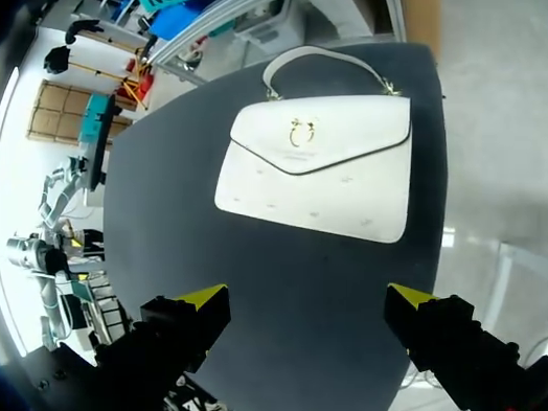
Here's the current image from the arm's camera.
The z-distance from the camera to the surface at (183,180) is 40.3 centimeters.
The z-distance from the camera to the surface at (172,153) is 44.0 centimeters.
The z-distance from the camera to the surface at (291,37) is 90.7 centimeters.
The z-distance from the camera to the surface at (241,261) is 31.2 centimeters.
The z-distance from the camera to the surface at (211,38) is 173.2 centimeters.
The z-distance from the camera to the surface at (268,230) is 28.7 centimeters.
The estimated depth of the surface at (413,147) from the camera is 19.1 centimeters.
